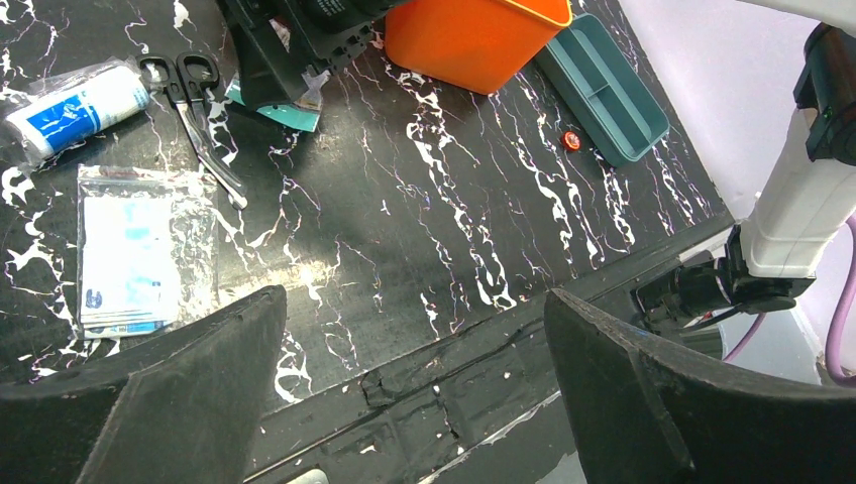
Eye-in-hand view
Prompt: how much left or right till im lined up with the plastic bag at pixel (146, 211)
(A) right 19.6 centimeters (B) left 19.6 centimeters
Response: (B)

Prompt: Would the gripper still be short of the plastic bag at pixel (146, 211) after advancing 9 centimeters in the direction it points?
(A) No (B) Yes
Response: (B)

